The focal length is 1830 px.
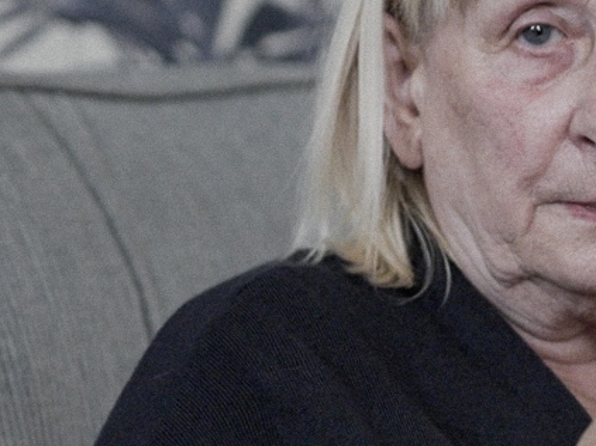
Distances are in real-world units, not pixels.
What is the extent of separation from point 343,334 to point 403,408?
6 cm

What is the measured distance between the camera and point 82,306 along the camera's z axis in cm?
129

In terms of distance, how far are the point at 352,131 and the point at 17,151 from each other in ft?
0.92

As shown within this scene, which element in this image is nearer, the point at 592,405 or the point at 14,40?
the point at 592,405

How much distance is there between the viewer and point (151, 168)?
4.75 ft

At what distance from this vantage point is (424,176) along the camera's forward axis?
116 cm

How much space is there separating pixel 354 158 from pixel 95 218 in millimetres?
244

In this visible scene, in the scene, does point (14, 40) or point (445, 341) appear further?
point (14, 40)

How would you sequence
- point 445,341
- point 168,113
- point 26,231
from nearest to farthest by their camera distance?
1. point 445,341
2. point 26,231
3. point 168,113

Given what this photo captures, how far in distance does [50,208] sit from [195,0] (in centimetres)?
70

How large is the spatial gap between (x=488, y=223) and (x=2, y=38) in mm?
783

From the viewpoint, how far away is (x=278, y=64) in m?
2.08

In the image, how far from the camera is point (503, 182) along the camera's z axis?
1071 mm

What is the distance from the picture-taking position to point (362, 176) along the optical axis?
1.17 m

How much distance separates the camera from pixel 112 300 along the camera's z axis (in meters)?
1.31

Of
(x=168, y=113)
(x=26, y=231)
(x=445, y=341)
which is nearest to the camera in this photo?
(x=445, y=341)

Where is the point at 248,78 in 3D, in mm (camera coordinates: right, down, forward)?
(-45, -133, 1677)

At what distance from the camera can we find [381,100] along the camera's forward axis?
1.14 meters

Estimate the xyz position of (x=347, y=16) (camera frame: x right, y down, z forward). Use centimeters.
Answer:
(3, -13, 116)

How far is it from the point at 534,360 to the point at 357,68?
23 centimetres

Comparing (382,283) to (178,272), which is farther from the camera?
(178,272)

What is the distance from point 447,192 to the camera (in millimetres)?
1126

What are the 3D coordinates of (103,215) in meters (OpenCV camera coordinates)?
(-0.15, -0.01, 1.36)
